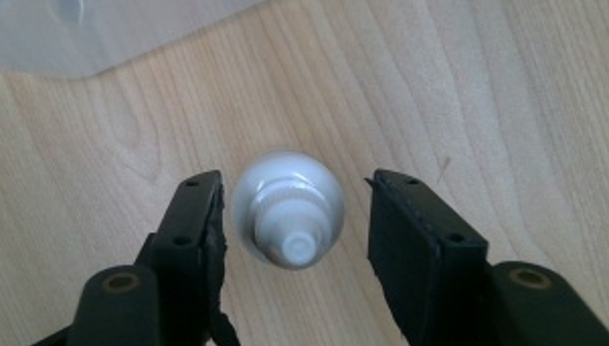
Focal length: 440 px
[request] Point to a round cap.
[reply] (288, 209)
